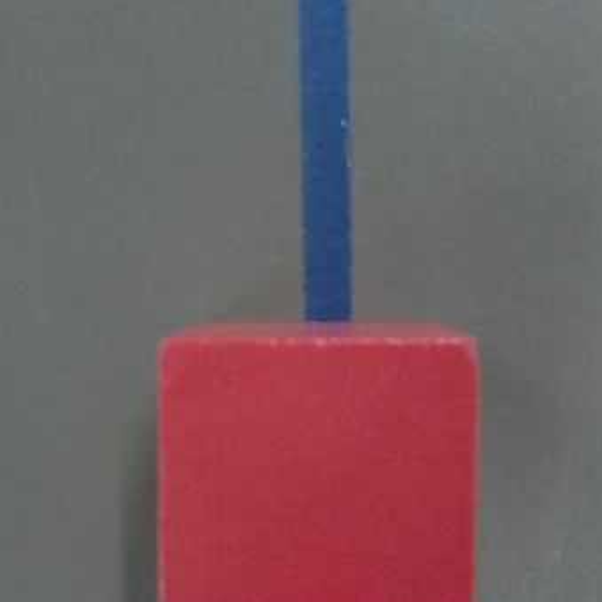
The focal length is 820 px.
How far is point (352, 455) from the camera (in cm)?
12.5
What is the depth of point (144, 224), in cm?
17.3
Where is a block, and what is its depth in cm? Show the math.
Location: (318, 450)
Opposite edges: (160, 489), (474, 494)
Apparent span = sqrt((474 - 160)^2 + (494 - 489)^2) = 314 px
Physical span ≈ 4.8 cm
Distance = focal length * physical span / apparent span = 820 * 4.8 / 314 = 12.5 cm
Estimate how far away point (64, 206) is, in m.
0.17
